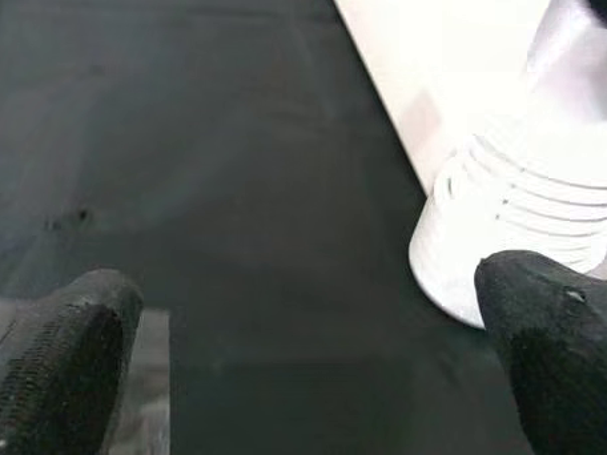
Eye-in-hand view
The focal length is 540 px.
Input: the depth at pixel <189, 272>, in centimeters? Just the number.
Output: 20.0
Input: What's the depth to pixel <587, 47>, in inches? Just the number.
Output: 5.8
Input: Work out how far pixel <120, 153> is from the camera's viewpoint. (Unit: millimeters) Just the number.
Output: 232
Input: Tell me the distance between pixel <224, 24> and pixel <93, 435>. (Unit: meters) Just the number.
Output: 0.281
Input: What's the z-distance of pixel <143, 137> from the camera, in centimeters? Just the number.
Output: 24.0
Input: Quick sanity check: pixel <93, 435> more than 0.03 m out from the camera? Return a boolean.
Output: True
